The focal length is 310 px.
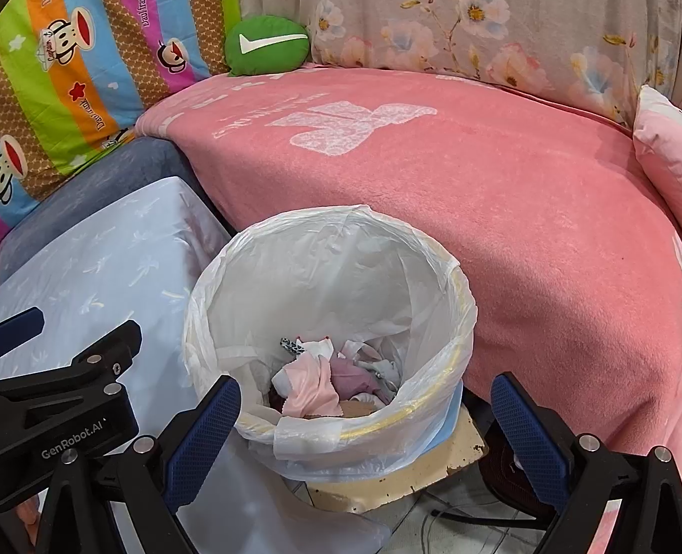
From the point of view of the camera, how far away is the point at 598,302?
198 mm

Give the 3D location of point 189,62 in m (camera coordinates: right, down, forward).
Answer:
(-0.600, -0.826, 0.876)

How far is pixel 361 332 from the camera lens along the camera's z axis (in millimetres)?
451

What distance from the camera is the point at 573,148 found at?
376mm

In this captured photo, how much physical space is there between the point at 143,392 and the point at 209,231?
350 millimetres

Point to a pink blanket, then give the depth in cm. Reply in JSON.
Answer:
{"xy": [514, 207], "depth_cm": 28.1}

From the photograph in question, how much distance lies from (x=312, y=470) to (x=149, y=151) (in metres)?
0.880

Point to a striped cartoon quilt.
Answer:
(64, 57)

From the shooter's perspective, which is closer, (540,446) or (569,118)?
(540,446)

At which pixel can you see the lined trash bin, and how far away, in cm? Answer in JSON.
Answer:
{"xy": [456, 278], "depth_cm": 25.2}

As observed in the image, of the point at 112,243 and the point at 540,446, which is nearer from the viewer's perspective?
the point at 540,446

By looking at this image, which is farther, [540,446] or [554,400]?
[554,400]

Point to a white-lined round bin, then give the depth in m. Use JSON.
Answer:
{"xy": [331, 278], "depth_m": 0.388}

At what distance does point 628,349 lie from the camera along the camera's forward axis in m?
0.173

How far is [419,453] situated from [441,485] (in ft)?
2.292

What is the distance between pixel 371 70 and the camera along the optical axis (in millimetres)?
831

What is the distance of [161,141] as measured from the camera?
0.737m

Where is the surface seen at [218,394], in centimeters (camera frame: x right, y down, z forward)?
(-3.9, 3.6, 8.6)

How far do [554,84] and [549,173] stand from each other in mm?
492

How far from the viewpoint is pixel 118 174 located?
0.651 m

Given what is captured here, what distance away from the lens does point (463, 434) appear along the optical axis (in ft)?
1.249
